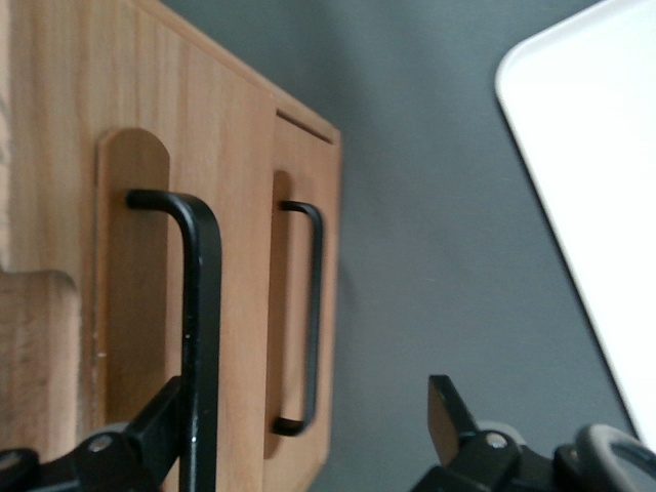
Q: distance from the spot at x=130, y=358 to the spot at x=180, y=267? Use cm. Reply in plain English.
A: The real-world distance between the spot at x=130, y=358 and the spot at x=180, y=267 is approximately 4.3 centimeters.
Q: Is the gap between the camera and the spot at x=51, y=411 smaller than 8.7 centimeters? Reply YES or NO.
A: NO
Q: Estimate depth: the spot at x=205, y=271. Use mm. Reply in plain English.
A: The camera is separated from the spot at x=205, y=271 by 129 millimeters.
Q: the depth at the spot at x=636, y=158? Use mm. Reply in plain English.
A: The spot at x=636, y=158 is at a depth of 309 millimeters.
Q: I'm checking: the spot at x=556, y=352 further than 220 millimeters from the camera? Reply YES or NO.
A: YES
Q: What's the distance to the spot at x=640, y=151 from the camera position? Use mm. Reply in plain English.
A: From where the picture was taken, the spot at x=640, y=151 is about 307 millimeters away.
